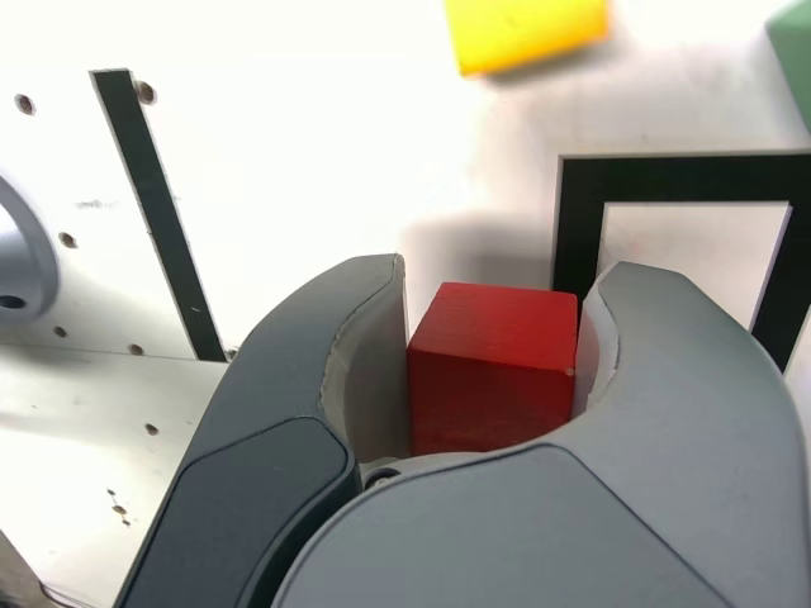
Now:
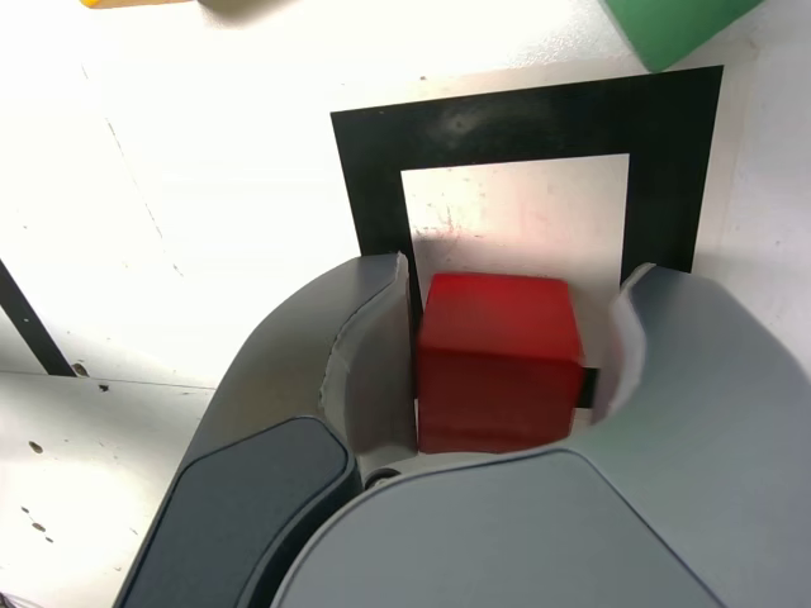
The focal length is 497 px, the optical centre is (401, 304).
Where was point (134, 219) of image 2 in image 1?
[347, 226]
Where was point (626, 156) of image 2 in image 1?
[786, 203]
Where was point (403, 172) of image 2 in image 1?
[608, 205]
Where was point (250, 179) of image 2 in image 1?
[472, 201]
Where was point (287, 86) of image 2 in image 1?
[529, 133]
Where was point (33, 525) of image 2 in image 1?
[114, 507]
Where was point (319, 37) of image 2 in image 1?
[570, 101]
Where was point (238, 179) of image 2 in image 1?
[461, 200]
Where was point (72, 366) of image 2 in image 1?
[226, 353]
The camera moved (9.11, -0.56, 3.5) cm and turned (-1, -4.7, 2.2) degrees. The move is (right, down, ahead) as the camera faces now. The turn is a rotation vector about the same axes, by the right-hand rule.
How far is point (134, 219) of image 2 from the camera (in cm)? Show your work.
Same point in image 1: (347, 226)
Lens distortion: small
With the camera's turn undone = (347, 226) rotated by (1, 4.7, -2.2) degrees = (385, 219)
Disparity in x = 385 − 134 = 251 px
Pixels from centre = 385 − 401 = -16 px
Depth = (focal length × move right − pixels from centre × move ahead) / disparity = (497 × 9.11 − (-16) × 3.5) / 251 = (4527.67 − (-56)) / 251 = 4583.67 / 251 = 18.3 cm
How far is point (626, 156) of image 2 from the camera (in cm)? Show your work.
Same point in image 1: (786, 203)
Lens distortion: small
With the camera's turn undone = (786, 203) rotated by (1, 4.7, -2.2) degrees = (853, 170)
Disparity in x = 853 − 626 = 227 px
Pixels from centre = 853 − 401 = 452 px
Depth = (focal length × move right − pixels from centre × move ahead) / disparity = (497 × 9.11 − 452 × 3.5) / 227 = (4527.67 − 1582) / 227 = 2945.67 / 227 = 13.0 cm
